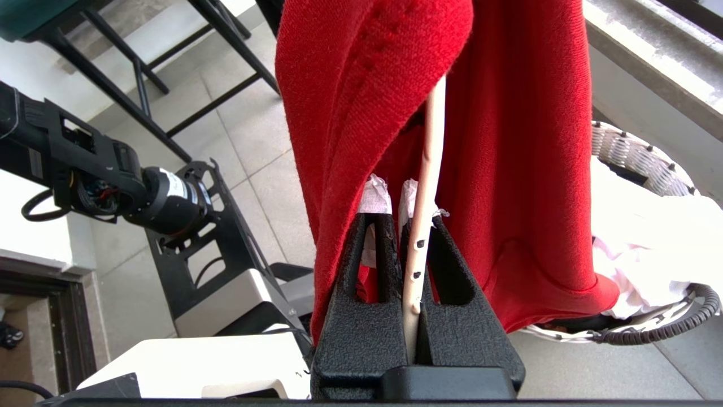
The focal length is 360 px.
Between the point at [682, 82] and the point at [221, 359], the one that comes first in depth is the point at [221, 359].
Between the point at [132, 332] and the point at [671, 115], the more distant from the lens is the point at [132, 332].
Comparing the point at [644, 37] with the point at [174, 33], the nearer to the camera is the point at [644, 37].
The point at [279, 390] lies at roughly 41.2 cm from the camera.
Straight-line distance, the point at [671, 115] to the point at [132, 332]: 147.4 cm.
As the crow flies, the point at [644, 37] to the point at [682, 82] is 11.6 cm.
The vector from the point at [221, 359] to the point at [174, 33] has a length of 140.6 cm.
